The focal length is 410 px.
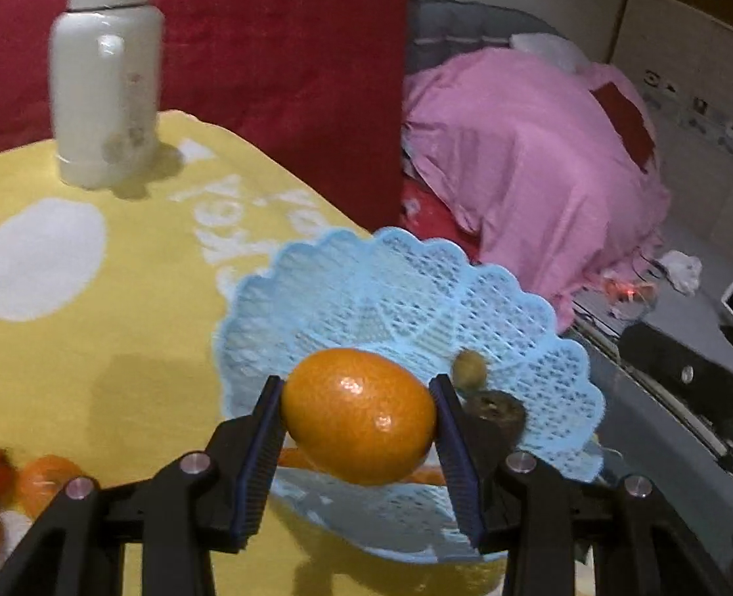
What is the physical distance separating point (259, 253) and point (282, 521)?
0.694ft

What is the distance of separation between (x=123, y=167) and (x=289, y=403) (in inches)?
14.29

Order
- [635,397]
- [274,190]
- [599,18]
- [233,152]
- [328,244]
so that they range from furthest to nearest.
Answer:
[599,18] > [635,397] > [233,152] > [274,190] > [328,244]

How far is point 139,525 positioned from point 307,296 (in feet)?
0.640

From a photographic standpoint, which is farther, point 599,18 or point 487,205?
point 599,18

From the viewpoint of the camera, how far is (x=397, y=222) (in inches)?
53.79

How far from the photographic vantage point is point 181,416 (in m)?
0.202

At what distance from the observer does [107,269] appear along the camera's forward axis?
0.263m

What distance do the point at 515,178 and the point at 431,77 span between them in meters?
0.608

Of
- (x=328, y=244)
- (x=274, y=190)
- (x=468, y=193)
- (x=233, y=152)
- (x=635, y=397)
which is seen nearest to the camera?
(x=328, y=244)

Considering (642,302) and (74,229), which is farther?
(642,302)

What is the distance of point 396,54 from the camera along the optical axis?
1074mm

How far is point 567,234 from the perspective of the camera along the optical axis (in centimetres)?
94.7

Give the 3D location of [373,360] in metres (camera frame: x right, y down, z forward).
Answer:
(0.002, 0.018, 0.115)

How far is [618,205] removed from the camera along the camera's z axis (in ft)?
3.248

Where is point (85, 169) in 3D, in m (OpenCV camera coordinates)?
(-0.285, -0.127, 0.322)

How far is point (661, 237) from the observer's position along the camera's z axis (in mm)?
1551

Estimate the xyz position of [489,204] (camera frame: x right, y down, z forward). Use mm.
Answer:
(351, -263, 1091)

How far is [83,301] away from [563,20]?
10.130ft

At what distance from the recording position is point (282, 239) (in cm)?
33.9

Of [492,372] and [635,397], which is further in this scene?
[635,397]

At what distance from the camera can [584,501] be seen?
0.230ft

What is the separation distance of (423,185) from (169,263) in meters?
1.142
